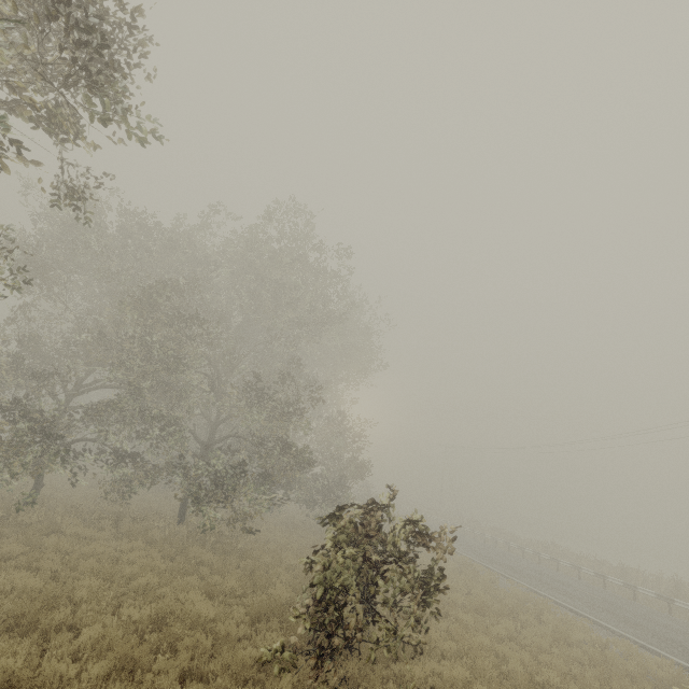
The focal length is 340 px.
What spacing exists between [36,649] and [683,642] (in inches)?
829

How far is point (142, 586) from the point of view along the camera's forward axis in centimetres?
894

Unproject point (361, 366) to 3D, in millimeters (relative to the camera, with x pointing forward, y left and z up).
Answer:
(27375, -1326, -1754)

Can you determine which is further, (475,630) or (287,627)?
(475,630)

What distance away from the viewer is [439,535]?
24.7 ft

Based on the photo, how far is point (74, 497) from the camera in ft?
58.8

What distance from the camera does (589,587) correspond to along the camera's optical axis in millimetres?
21359

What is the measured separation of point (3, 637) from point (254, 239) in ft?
51.5

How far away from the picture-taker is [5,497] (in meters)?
14.9

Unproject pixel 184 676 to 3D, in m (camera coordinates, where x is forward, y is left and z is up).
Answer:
(6.50, 3.02, -6.27)

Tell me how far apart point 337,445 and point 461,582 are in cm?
1099

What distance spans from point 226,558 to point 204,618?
5863 millimetres

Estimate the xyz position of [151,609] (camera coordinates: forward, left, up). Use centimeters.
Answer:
(759, 426, -585)

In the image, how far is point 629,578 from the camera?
24406 millimetres

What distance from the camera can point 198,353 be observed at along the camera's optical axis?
15.0 meters

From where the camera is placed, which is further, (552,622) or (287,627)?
(552,622)

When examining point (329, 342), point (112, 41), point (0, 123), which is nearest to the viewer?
point (0, 123)

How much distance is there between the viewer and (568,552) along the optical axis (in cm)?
3055

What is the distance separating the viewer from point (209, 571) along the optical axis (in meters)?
11.5

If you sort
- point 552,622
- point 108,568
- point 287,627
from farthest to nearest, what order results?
1. point 552,622
2. point 108,568
3. point 287,627

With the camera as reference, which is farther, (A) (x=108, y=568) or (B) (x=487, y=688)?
(A) (x=108, y=568)

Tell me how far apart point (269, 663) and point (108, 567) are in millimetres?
5270
